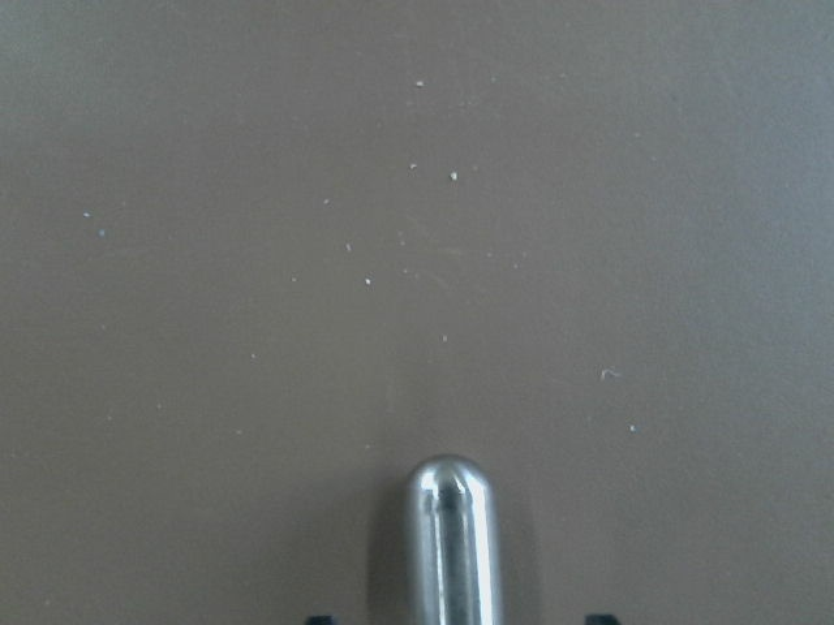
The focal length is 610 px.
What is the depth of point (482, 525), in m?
0.159
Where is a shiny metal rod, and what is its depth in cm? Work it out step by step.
Pixel: (450, 508)
Edge pixels: (408, 544), (497, 538)
Size in the image = sqrt((497 - 408)^2 + (544 - 538)^2) = 89 px
Actual size ≈ 2.4 cm
Distance from the camera = focal length * actual size / size in the image = 610 * 2.4 / 89 = 16.4 cm
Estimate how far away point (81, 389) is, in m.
0.169
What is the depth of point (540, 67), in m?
0.191
